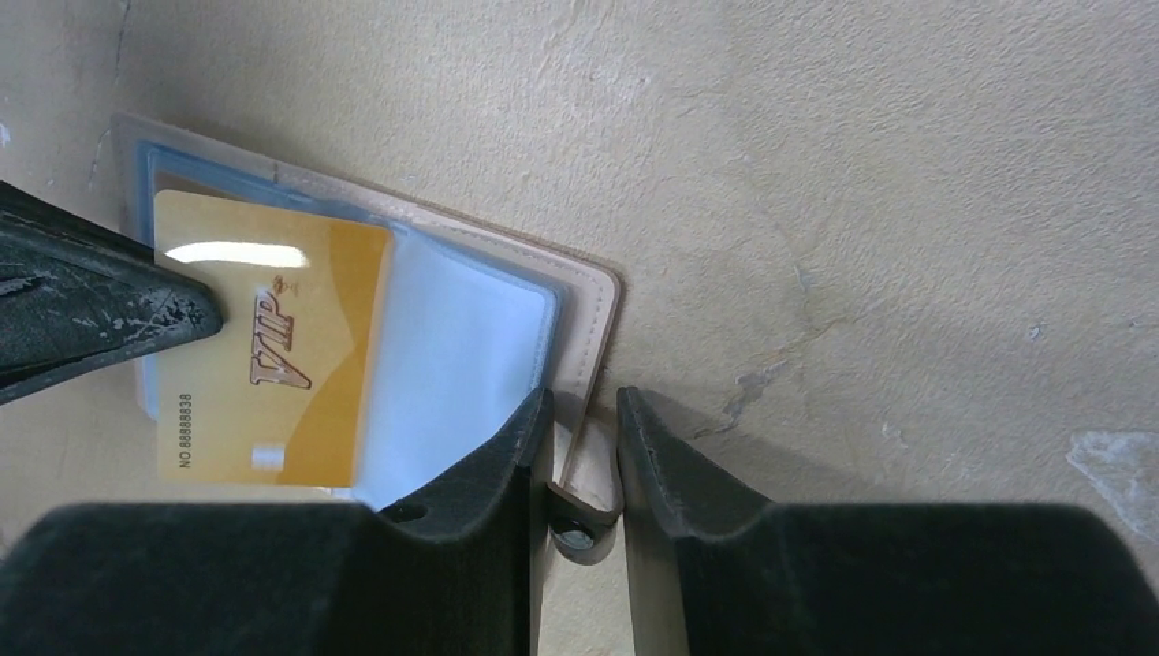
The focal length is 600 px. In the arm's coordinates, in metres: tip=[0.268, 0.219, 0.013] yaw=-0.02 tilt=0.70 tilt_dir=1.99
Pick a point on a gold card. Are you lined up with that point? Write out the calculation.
Gold card: pixel (263, 386)
Where the gripper would land if lowered straight down: (589, 393)
Offset right in the picture ≈ -0.086 m
Offset up in the picture ≈ -0.001 m
Picture right, in the arm's axes = (cos(yaw), sin(yaw)) = (cos(-0.02), sin(-0.02)) = (1.000, -0.020)
Picture up, in the arm's axes = (-sin(yaw), cos(yaw)) = (0.020, 1.000)
Move = offset right · picture right + offset up · picture up = -0.086 · (1.000, -0.020) + (-0.001) · (0.020, 1.000) = (-0.086, 0.001) m
New position = tip + move = (0.268, 0.219) + (-0.086, 0.001) = (0.182, 0.220) m
Length of the move = √((-0.086)² + 0.001²) = 0.086 m
Lined up (within 0.02 m)? 0.086 ≥ 0.02, so no
